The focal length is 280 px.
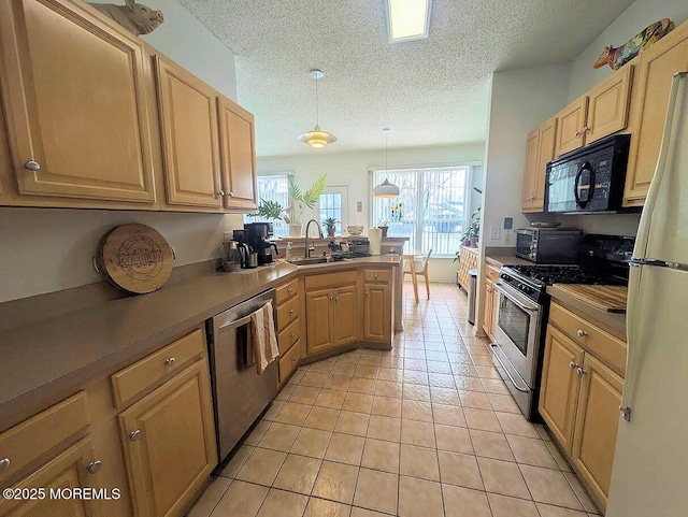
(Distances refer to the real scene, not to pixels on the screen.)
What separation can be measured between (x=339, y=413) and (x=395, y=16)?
2762mm

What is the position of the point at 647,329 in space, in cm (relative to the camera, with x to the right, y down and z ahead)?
(96, 22, 89)

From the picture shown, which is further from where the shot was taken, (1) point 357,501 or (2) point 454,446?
(2) point 454,446

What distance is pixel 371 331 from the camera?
9.17 feet

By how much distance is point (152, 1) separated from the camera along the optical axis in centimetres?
168

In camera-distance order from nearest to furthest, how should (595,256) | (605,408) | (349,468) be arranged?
1. (605,408)
2. (349,468)
3. (595,256)

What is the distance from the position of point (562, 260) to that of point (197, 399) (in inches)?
109

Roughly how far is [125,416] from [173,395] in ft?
0.67

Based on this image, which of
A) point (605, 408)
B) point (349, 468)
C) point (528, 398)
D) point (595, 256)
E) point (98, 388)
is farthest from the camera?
point (595, 256)

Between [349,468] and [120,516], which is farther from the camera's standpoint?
[349,468]

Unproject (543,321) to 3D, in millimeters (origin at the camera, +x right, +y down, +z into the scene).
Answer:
(1199, 381, 1682)

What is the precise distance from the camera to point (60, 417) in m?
0.75

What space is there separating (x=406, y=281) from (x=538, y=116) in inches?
144

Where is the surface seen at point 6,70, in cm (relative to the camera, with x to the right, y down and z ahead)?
(-103, -58, 86)

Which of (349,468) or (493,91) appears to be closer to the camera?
(349,468)

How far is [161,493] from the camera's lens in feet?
3.50

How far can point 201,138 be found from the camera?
168 cm

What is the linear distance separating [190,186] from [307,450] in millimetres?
1649

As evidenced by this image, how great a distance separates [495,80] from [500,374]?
2718 millimetres

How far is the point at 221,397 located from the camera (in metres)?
1.41

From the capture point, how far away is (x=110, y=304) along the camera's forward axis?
53.7 inches

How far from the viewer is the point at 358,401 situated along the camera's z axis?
6.64 ft

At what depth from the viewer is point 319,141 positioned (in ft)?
9.82
